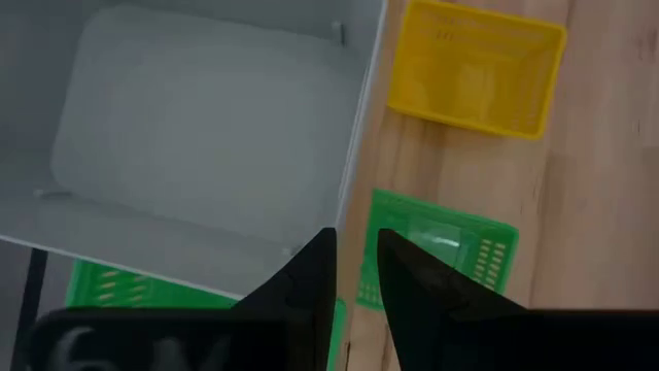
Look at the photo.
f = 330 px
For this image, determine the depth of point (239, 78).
19.9 cm
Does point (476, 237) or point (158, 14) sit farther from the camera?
Point (476, 237)
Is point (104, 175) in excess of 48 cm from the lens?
Nope
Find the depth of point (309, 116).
19.5 cm
